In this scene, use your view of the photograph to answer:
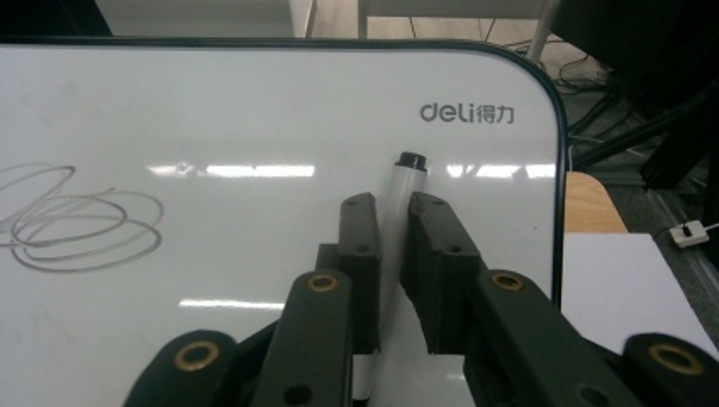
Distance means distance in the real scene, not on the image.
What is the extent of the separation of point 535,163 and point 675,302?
291 millimetres

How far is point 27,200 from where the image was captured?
12.2 cm

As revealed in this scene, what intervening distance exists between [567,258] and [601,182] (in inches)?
47.93

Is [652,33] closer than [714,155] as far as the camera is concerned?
No

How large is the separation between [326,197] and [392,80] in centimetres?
4.3

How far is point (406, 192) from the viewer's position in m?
0.09

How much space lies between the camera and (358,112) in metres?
0.12

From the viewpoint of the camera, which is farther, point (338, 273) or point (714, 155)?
point (714, 155)

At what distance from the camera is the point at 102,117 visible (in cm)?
12.1

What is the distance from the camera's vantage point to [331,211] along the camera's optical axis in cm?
11.9

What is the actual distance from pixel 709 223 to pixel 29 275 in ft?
5.10

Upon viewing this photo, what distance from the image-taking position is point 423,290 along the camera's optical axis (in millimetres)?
83

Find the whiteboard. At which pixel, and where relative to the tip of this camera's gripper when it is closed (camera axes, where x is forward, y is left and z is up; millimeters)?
[253, 128], offset (8, 43, 31)

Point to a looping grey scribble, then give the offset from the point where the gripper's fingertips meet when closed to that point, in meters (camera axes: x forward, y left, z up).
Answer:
(75, 219), offset (0.010, 0.103, 0.001)

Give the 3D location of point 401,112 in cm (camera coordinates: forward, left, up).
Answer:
(11.8, -1.4, 2.9)

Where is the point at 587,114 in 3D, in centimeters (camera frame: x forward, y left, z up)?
(150.6, -94.0, 36.4)

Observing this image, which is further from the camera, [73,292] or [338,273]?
[73,292]

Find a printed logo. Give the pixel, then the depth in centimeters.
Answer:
(467, 112), 11.8 centimeters

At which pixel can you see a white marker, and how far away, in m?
[397, 204], 0.093 m

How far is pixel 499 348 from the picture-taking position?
0.06m

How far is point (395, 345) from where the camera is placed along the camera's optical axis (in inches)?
3.77
